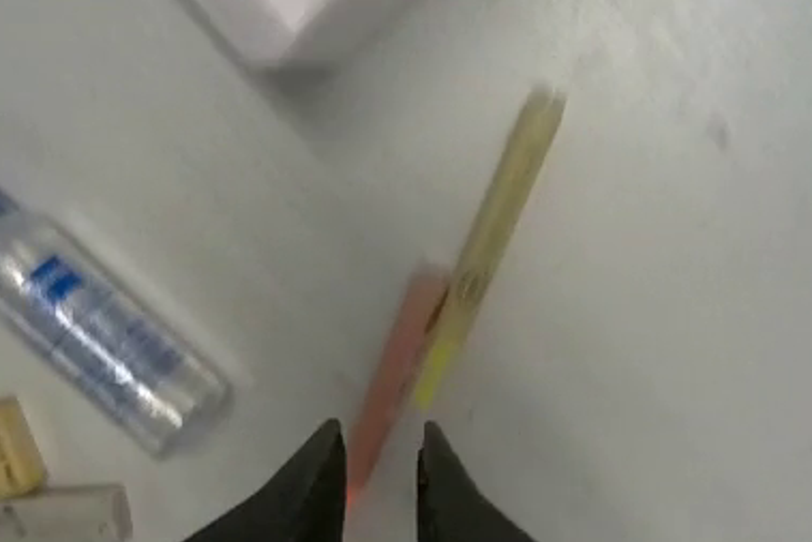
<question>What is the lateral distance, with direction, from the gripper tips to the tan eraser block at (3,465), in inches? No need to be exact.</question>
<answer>5in left</answer>
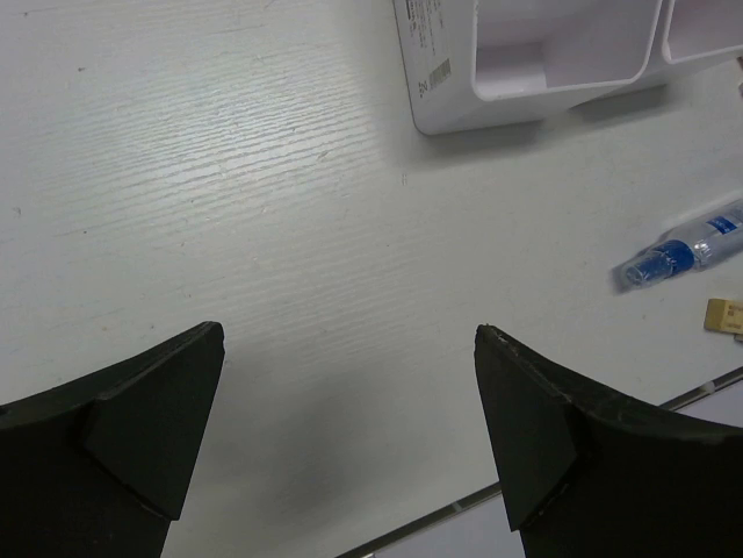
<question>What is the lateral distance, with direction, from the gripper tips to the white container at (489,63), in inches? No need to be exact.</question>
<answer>3in right</answer>
